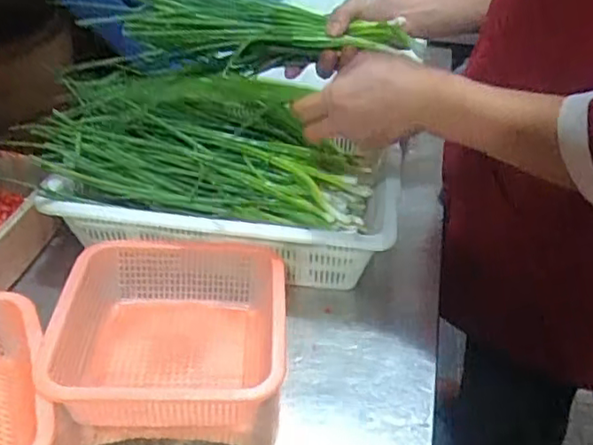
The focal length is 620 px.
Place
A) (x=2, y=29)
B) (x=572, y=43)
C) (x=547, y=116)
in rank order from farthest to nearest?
(x=2, y=29)
(x=572, y=43)
(x=547, y=116)

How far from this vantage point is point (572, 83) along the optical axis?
0.742 m

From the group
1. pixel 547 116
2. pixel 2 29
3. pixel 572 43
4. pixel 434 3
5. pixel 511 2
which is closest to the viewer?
pixel 547 116

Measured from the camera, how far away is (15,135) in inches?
31.02

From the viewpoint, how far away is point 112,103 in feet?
2.657

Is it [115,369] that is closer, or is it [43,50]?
[115,369]

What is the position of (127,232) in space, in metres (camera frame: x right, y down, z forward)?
(-0.192, 0.012, 0.723)

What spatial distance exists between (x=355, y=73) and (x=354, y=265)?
23.4cm

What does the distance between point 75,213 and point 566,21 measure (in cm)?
56.2

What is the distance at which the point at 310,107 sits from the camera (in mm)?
586

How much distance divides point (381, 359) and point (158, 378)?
230mm

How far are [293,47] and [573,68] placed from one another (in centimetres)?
33.2

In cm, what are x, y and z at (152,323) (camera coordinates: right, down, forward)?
(-15.2, 10.7, 66.8)

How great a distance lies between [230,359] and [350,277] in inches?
6.81

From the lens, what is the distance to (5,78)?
859mm

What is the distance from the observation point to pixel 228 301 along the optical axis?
28.55 inches

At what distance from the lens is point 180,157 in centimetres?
75.4

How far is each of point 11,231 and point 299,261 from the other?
326 millimetres

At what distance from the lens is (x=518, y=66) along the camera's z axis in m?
0.683

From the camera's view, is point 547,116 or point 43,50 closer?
point 547,116

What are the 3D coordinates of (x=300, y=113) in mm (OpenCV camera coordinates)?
(4, -105, 599)

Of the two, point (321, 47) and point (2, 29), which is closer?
point (321, 47)

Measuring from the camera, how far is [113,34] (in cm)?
79.5
